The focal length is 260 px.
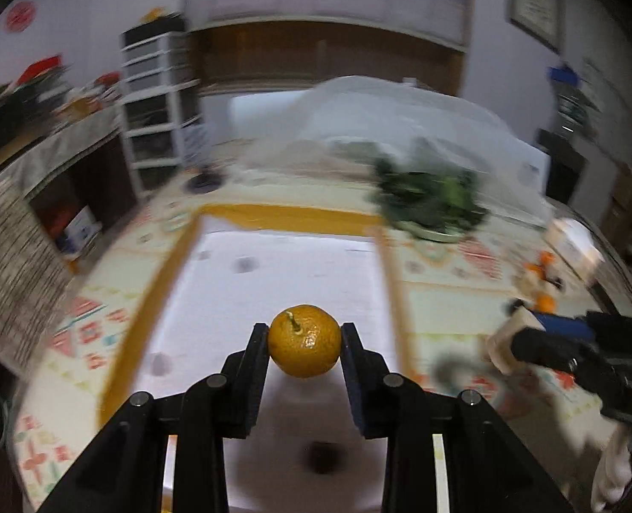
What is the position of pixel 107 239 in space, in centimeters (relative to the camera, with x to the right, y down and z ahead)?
(-31.7, -2.8, 30.7)

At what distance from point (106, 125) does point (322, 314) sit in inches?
59.75

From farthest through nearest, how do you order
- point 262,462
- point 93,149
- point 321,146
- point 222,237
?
1. point 93,149
2. point 321,146
3. point 222,237
4. point 262,462

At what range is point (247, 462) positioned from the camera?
14.1 centimetres

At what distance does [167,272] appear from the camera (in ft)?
0.770

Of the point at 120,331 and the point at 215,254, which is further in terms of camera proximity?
the point at 215,254

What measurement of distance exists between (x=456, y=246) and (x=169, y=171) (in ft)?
4.635

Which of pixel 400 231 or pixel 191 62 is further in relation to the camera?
pixel 191 62

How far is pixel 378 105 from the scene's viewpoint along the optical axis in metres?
0.476

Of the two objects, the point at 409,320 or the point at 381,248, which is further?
the point at 381,248

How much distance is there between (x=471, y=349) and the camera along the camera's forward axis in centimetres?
22.7

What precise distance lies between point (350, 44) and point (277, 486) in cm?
161.5

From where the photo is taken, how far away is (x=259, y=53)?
1.138 metres

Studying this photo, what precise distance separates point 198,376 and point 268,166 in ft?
1.235

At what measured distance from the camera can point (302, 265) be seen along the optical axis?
295 mm

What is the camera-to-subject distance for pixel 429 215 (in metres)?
0.319

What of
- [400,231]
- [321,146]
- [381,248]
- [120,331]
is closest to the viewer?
[120,331]

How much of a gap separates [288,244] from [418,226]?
17.8 cm

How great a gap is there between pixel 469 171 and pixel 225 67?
149.2 cm

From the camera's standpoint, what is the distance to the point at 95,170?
3.294 ft

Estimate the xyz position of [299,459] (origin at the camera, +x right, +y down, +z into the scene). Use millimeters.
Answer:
(-10, 146, 147)

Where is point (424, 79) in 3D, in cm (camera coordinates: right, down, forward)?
(62.6, -100.4, 114.8)

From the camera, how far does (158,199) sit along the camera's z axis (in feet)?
1.289
